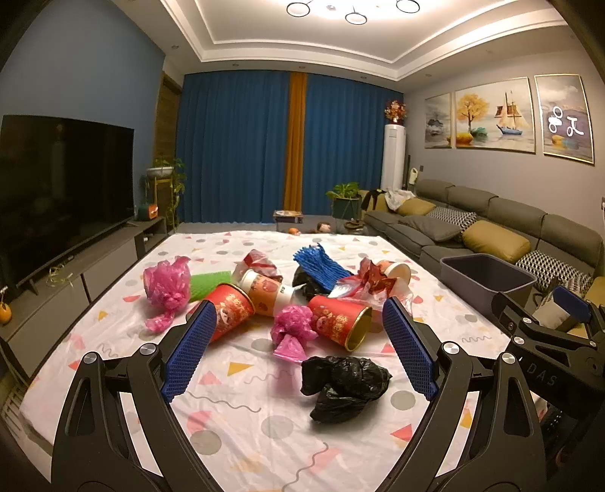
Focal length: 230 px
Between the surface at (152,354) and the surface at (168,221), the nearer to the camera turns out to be the surface at (152,354).
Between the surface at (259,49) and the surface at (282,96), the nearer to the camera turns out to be the surface at (259,49).
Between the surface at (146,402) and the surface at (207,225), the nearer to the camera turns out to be the surface at (146,402).
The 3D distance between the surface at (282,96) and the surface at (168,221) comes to 2.39 m.
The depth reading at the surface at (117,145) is 1.31 m.
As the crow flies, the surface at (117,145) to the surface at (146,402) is 2.09 m.
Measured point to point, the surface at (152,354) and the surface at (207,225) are 3.46 m apart.
